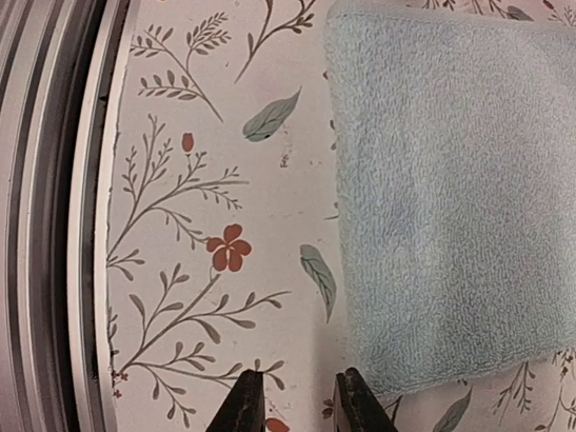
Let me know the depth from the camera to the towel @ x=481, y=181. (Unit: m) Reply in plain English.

It's 0.130 m away.

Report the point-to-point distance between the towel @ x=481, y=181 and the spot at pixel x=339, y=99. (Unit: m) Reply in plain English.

roughly 0.066 m

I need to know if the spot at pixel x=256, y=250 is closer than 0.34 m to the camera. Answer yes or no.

Yes.

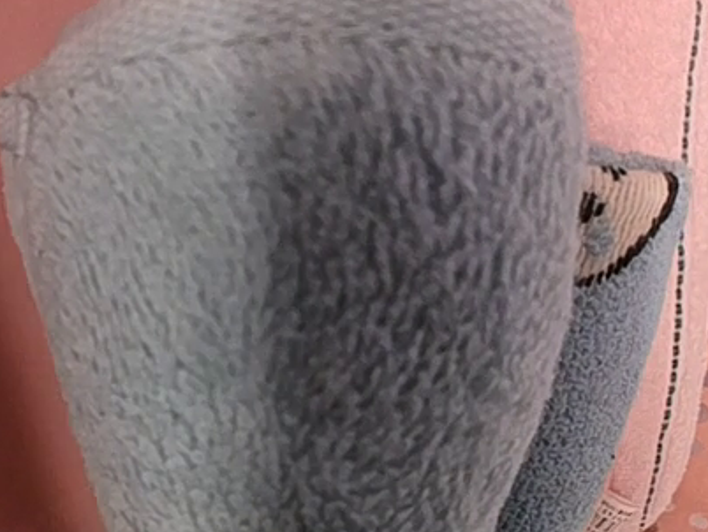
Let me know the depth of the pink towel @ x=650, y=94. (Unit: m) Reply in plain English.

It's 0.120 m away.

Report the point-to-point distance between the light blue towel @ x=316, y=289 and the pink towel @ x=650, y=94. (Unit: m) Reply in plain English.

roughly 0.107 m

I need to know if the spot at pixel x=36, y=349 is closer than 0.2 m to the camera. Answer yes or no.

Yes.

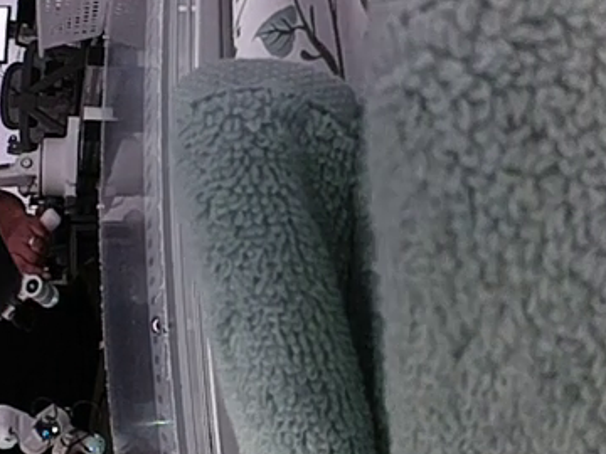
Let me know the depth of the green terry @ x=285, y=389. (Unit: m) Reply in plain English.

It's 0.074 m away.

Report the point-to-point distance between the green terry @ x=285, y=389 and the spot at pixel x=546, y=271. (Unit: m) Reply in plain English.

roughly 0.037 m

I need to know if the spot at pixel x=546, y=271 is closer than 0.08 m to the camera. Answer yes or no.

Yes.

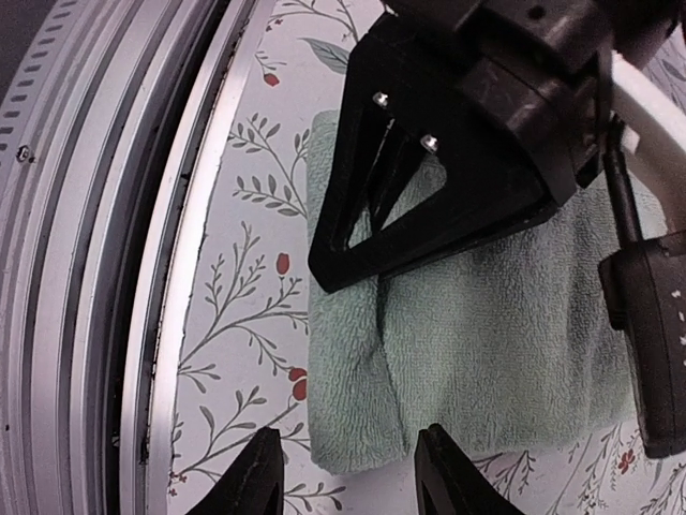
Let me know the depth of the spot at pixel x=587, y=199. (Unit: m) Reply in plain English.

It's 0.147 m away.

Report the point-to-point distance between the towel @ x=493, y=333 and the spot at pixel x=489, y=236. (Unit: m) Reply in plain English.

roughly 0.047 m

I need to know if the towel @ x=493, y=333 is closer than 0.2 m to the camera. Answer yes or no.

Yes.

